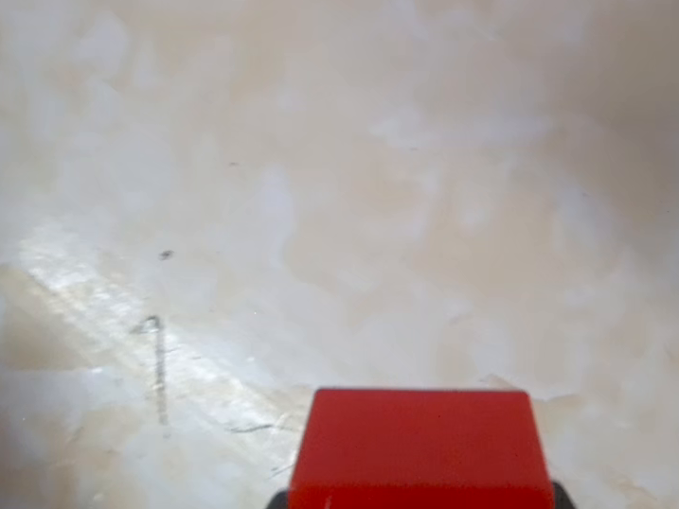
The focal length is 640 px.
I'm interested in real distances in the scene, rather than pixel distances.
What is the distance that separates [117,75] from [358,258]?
0.086 m

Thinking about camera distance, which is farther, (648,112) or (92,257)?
(92,257)

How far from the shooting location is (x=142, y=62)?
0.621 feet

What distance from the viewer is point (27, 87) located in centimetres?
19.6

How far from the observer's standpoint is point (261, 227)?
0.193 m

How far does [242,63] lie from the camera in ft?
0.606

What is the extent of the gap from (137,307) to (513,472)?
0.477ft

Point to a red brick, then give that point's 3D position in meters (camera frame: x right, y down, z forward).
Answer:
(419, 481), at (0.010, 0.026, 0.082)

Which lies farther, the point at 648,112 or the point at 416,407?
the point at 648,112

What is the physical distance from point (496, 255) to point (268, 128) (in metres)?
0.075

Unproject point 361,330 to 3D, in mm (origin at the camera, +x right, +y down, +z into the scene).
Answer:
(8, 20, 194)

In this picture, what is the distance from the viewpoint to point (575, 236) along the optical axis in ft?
0.584

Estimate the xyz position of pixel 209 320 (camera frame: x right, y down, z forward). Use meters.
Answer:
(-0.037, 0.017, 0.200)

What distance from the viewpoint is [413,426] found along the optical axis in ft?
0.302

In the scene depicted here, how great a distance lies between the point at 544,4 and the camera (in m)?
0.167

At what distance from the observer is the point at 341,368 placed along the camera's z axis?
0.646 feet

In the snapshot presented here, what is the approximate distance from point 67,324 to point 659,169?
18.0 centimetres
